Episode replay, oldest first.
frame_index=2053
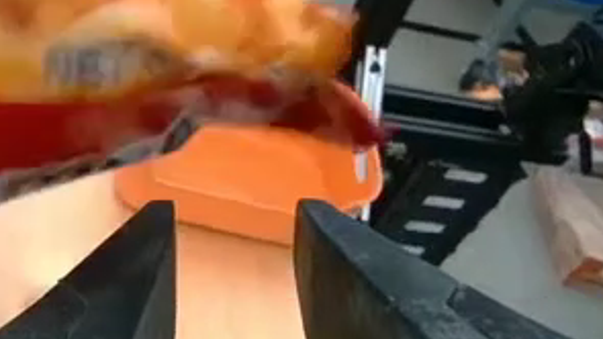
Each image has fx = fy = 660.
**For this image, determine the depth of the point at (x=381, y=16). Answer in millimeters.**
574 mm

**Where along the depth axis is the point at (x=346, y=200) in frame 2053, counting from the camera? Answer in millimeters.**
532 mm

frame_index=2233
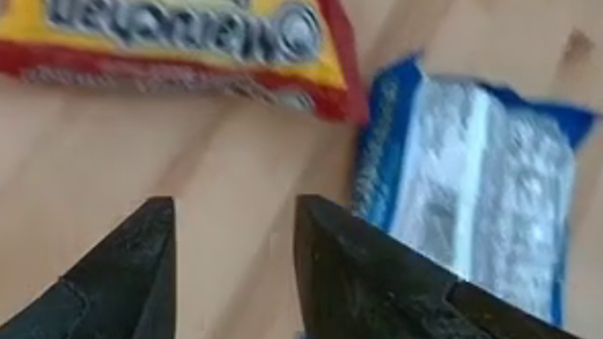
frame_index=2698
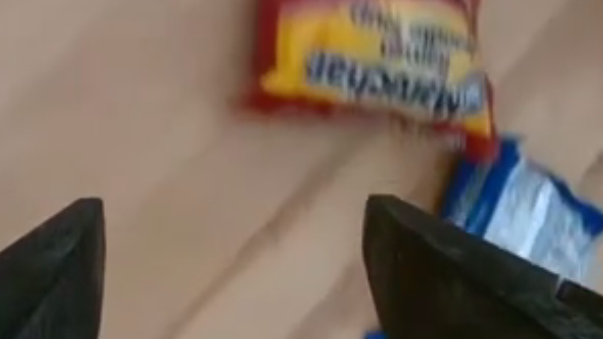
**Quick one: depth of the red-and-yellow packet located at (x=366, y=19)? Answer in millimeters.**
268 mm

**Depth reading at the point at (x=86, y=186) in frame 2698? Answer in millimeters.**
239 mm

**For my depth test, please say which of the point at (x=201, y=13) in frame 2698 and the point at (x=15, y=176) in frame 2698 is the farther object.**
the point at (x=201, y=13) in frame 2698

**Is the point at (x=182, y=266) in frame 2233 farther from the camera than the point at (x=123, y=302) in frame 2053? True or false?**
true

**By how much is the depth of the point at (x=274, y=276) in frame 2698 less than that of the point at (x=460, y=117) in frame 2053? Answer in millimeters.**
437 mm

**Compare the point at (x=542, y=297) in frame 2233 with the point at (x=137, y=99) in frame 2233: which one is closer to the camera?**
the point at (x=137, y=99) in frame 2233

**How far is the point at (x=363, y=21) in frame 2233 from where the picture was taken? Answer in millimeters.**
293 mm

